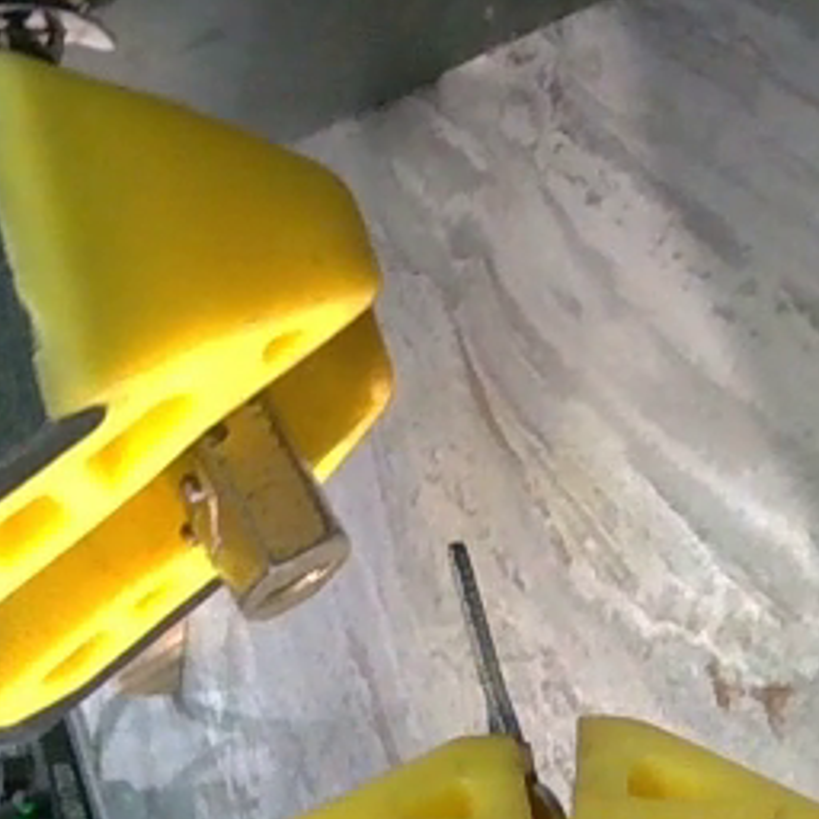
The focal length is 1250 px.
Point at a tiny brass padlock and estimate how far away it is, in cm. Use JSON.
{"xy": [263, 519], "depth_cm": 12.0}
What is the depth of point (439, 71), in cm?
16.9
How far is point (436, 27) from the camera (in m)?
0.147
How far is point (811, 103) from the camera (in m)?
0.108
